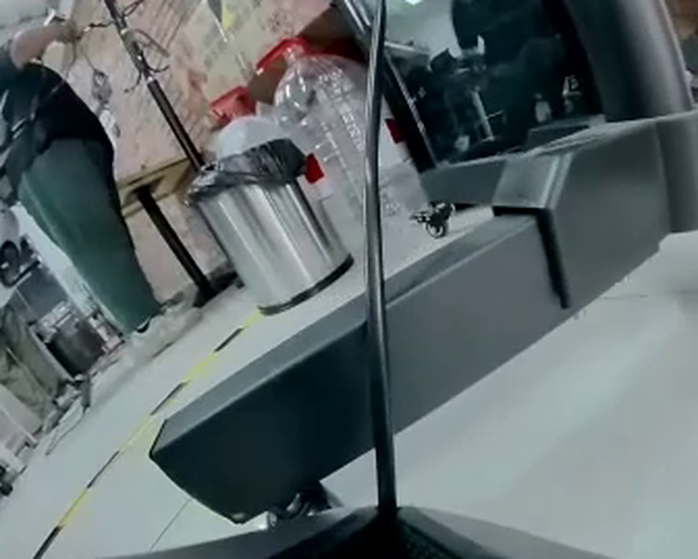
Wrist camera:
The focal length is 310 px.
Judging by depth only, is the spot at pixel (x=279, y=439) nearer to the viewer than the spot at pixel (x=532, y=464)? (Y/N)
Y.
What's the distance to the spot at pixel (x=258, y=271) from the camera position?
61.9cm.
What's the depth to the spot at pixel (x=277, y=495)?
10.0cm.
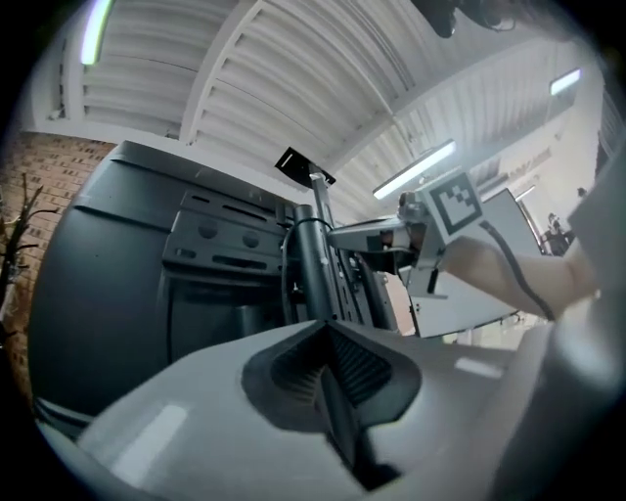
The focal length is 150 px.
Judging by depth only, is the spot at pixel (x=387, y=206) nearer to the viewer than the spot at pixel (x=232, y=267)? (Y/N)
N.
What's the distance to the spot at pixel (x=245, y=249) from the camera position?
20.7cm.
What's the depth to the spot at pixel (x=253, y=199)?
38.2cm.
